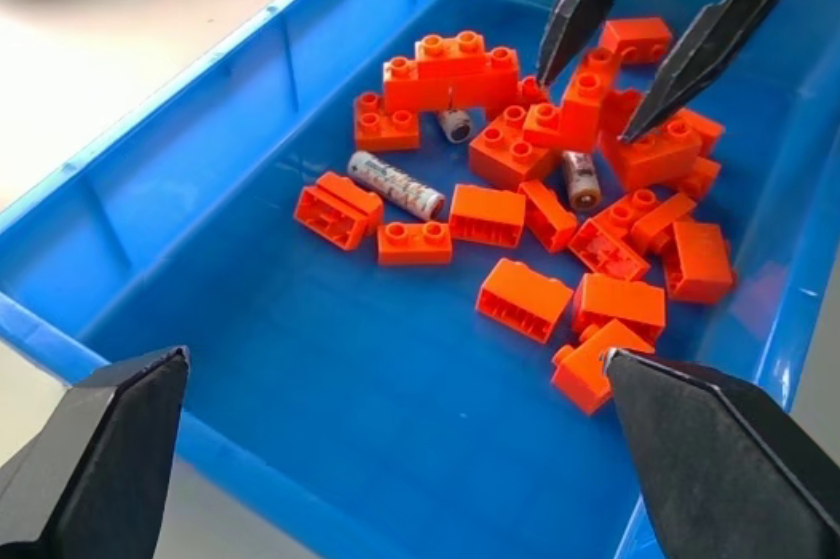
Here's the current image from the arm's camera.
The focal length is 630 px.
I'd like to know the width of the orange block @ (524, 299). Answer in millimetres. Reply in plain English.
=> Width-wise, the orange block @ (524, 299) comes in at 29 millimeters.
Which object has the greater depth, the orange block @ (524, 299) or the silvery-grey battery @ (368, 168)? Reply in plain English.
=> Between the orange block @ (524, 299) and the silvery-grey battery @ (368, 168), the greater distance from the camera belongs to the silvery-grey battery.
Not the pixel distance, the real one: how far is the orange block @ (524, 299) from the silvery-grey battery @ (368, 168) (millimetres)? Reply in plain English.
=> The actual distance between the orange block @ (524, 299) and the silvery-grey battery @ (368, 168) is close to 90 millimeters.
